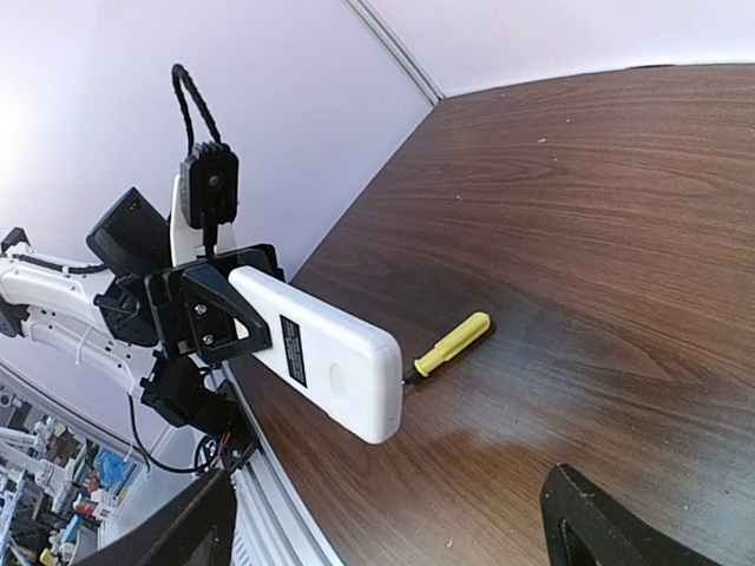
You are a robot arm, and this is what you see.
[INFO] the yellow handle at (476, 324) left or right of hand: right
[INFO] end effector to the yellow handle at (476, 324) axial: 0.250m
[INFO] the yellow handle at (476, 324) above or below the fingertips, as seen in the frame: above
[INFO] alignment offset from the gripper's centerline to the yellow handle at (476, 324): right: 0.082m and down: 0.094m
